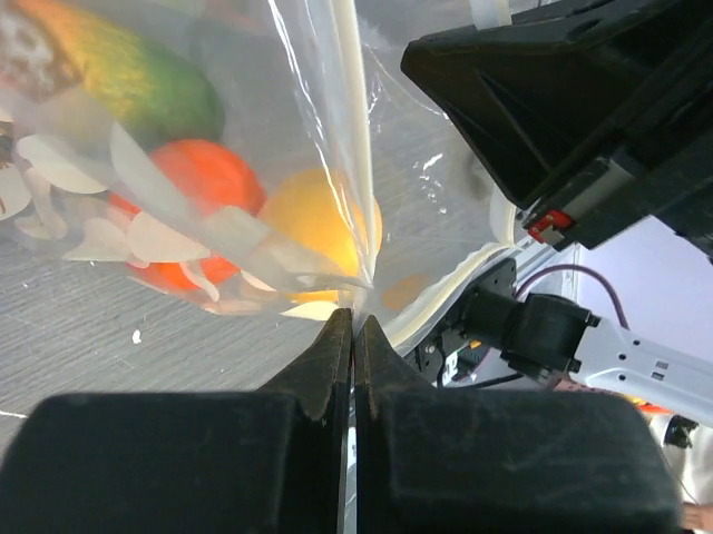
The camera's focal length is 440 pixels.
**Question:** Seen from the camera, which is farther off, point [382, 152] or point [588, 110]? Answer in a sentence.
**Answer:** As for point [382, 152] and point [588, 110], the farther away is point [382, 152].

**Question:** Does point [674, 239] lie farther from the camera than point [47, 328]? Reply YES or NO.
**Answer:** YES.

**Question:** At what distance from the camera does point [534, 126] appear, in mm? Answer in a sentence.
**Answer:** Relative to the camera, point [534, 126] sits at a depth of 151 mm.

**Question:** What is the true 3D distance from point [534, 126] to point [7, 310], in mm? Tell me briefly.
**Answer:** Straight-line distance, point [534, 126] to point [7, 310]: 278 mm.

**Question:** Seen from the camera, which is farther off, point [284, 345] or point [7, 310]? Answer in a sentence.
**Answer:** As for point [284, 345] and point [7, 310], the farther away is point [284, 345].

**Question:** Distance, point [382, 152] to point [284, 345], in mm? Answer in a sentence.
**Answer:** In the real scene, point [382, 152] and point [284, 345] are separated by 190 mm, point to point.

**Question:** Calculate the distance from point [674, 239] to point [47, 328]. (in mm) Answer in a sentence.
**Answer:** A straight line from point [674, 239] to point [47, 328] would be 747 mm long.

